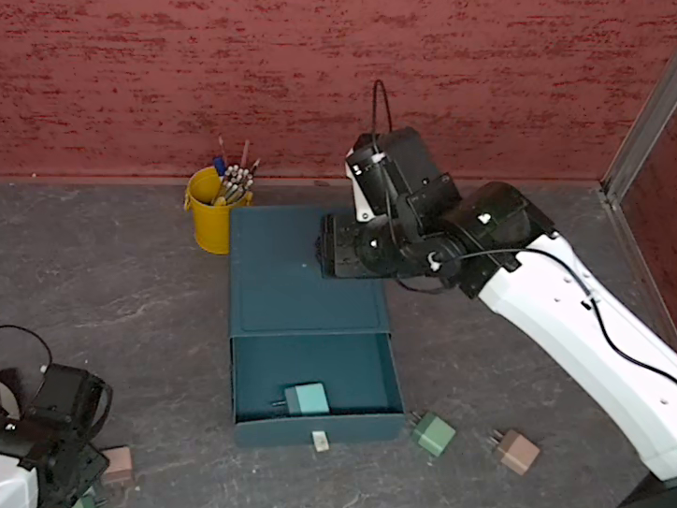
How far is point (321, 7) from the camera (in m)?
0.998
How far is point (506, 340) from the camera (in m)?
1.026
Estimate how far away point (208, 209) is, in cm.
106.0
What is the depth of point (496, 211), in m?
0.519
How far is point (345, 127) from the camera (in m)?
1.182
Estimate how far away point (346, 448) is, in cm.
92.2
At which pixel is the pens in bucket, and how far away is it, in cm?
(238, 180), 100.4 cm
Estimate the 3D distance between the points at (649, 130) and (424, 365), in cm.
57.7
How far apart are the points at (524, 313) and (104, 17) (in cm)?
76.8
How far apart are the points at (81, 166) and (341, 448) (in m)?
0.698
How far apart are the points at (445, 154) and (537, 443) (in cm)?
53.5
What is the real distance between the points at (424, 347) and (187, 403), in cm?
36.2
